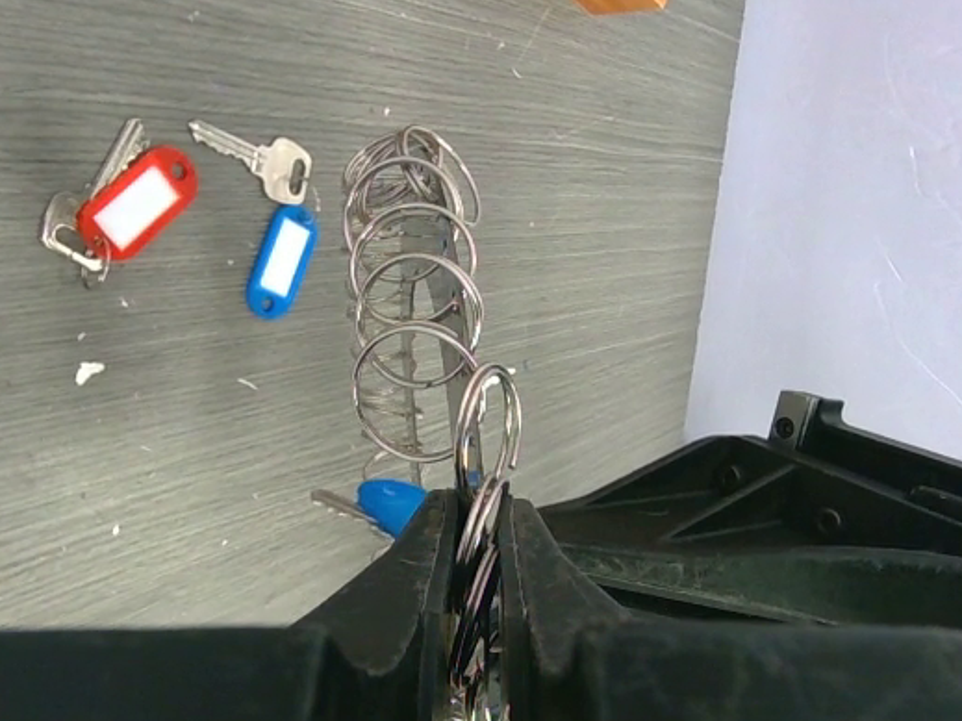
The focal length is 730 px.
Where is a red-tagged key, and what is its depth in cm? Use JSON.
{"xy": [152, 191], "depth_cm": 25.2}
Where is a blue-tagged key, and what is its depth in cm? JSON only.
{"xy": [291, 236], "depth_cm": 29.9}
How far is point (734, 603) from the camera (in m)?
0.153
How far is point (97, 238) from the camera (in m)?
0.241
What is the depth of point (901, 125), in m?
0.558
